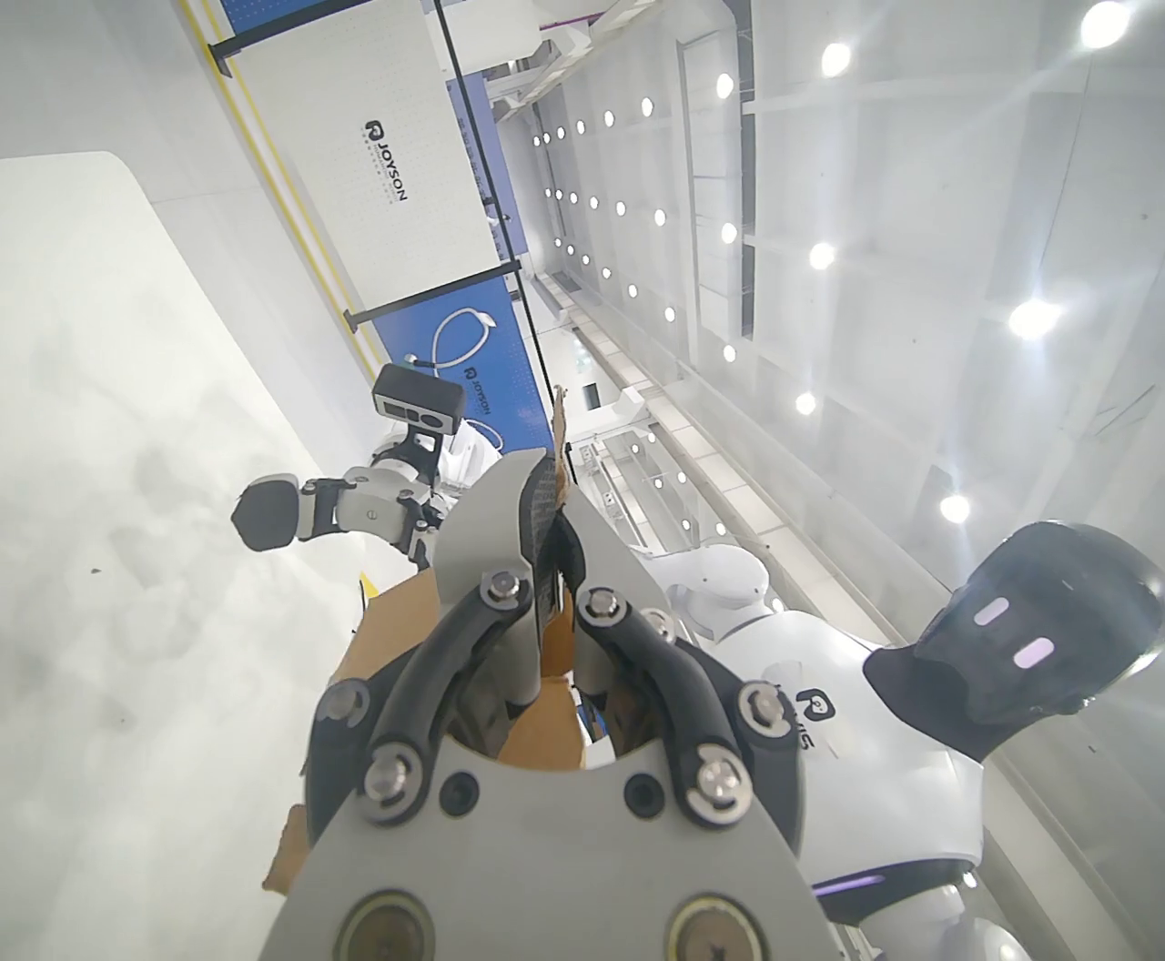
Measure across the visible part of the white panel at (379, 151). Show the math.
Real size ≈ 94.0 cm
Edges: (298, 179), (457, 125)
Apparent size = √((457 - 298)² + (179 - 125)²) = 168 px
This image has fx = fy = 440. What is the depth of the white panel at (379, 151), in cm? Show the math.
Distance = focal length × real size / apparent size = 440 × 94.0 / 168 = 246.2 cm
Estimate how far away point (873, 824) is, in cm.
35.3
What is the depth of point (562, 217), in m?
7.025
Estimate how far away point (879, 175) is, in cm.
317.8
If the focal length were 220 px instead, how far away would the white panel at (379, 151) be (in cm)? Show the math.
Distance = focal length × real size / apparent size = 220 × 94.0 / 168 = 123.1 cm
